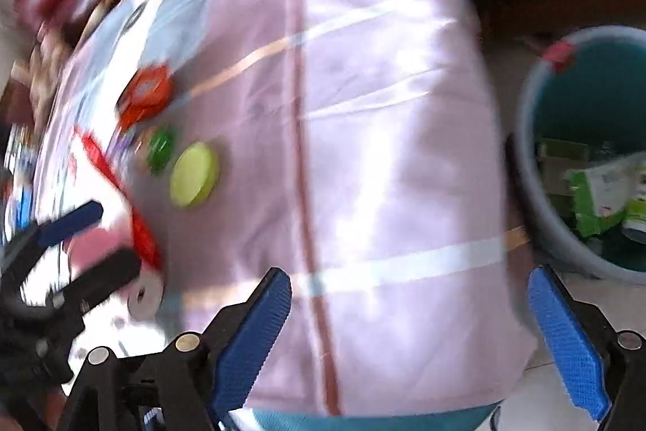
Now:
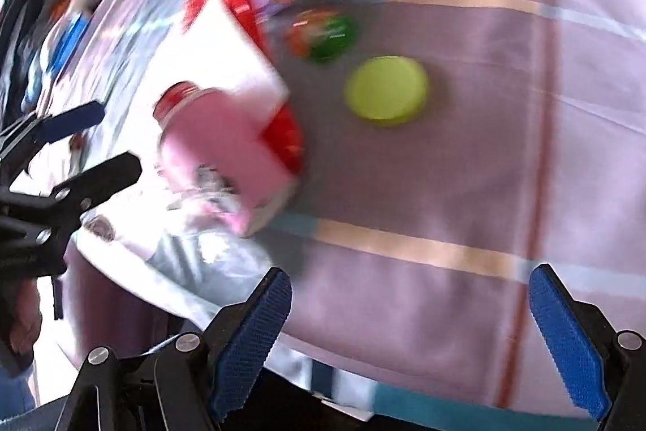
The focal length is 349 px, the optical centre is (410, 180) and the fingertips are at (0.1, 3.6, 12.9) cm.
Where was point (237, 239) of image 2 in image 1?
[143, 323]
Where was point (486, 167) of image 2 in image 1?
[260, 208]
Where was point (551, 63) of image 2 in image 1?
[299, 87]
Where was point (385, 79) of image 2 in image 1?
[187, 169]
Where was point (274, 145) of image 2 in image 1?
[139, 252]
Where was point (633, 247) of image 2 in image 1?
[407, 225]
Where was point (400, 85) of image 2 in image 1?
[196, 169]
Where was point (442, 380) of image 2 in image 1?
[283, 397]
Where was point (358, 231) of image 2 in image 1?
[201, 294]
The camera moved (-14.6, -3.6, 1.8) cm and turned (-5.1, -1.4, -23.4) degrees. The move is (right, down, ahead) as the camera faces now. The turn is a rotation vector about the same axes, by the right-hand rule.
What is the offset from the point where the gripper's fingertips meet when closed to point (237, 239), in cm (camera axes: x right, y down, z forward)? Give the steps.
In image 1: (143, 323)
Lens distortion: too large to triangulate
Estimated depth: about 21.8 cm
Right of the camera: about -11.9 cm
Down from the camera: about 4.1 cm
From the fingertips = (right, down, depth) - fingertips = (-11.9, 4.1, 21.8) - (0.1, 3.6, 12.9) = (-12.0, 0.5, 8.9) cm
If I closed now, would that point be between the fingertips? no
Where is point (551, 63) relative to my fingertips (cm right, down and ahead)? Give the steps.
In image 1: (299, 87)
Lens distortion: too large to triangulate
Estimated depth: about 23.5 cm
Right of the camera: about 10.5 cm
Down from the camera: about -8.8 cm
From the fingertips = (right, down, depth) - fingertips = (10.5, -8.8, 23.5) - (0.1, 3.6, 12.9) = (10.4, -12.4, 10.6) cm
If I closed now, would that point be between the fingertips? no
